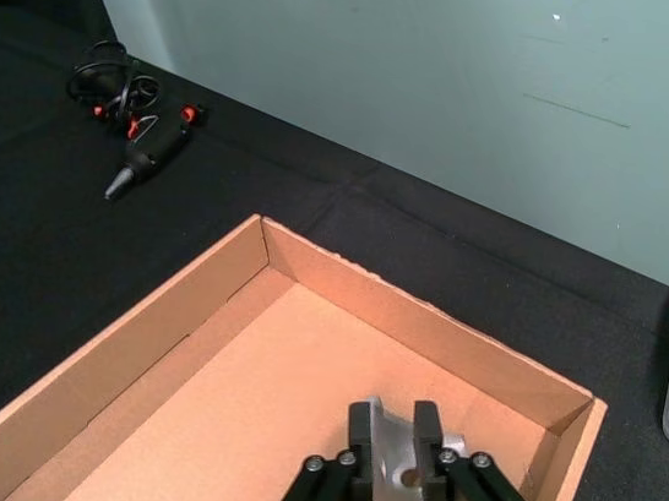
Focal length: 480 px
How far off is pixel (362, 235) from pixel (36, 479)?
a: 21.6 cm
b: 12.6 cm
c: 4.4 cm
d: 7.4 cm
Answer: a
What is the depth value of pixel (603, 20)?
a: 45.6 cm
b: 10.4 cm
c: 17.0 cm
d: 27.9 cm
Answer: a
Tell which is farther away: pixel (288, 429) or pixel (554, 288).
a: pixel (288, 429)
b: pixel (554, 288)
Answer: b
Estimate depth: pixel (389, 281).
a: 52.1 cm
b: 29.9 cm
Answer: b
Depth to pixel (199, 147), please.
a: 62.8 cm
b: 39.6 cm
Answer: b
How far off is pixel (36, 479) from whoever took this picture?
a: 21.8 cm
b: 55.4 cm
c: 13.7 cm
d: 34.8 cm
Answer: a
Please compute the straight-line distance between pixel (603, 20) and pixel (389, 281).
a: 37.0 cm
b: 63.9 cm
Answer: a
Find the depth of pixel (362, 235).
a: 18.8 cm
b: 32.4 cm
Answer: b
